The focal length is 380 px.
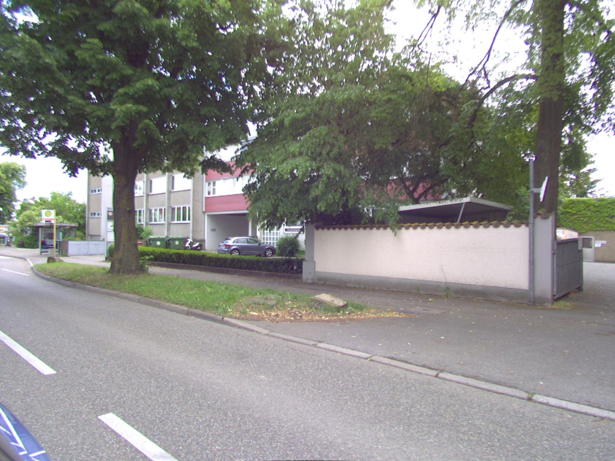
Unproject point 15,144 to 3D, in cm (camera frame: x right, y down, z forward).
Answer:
(-1031, -295, 1362)

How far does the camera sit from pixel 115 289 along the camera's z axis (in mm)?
10463

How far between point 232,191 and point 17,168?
4724 centimetres

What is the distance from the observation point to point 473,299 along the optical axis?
347 inches

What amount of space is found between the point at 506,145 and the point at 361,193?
512 centimetres

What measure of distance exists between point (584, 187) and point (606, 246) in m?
28.8

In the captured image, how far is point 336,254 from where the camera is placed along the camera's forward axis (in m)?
11.6

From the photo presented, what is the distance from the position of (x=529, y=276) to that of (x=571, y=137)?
14.8 feet

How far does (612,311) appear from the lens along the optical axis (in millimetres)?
7232

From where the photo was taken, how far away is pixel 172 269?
1742 cm

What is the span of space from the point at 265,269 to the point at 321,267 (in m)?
2.93

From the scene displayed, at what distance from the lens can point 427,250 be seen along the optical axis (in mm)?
9677

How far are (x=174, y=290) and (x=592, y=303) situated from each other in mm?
9154

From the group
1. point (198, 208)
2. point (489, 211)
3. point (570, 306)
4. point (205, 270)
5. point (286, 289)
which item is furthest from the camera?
point (198, 208)

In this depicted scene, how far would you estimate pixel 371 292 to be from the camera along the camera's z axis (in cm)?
999

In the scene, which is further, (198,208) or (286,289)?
(198,208)

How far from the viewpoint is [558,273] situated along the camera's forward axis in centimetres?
796

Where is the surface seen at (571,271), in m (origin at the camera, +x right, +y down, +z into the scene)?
(6.01, 0.91, 8.69)

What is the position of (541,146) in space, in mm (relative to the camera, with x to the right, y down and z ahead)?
(6577, -2288, 10699)

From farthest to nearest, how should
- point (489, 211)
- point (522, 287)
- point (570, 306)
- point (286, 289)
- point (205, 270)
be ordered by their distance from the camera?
point (205, 270) → point (489, 211) → point (286, 289) → point (522, 287) → point (570, 306)

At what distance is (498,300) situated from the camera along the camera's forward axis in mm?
8450

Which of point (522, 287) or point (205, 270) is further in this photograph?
point (205, 270)

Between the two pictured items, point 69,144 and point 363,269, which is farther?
point 69,144
